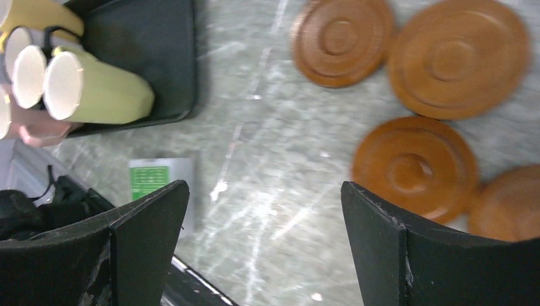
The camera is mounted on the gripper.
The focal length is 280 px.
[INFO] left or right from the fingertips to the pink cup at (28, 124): left
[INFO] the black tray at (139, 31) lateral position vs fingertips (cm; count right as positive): -21
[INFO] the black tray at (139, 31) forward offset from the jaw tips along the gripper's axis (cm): 35
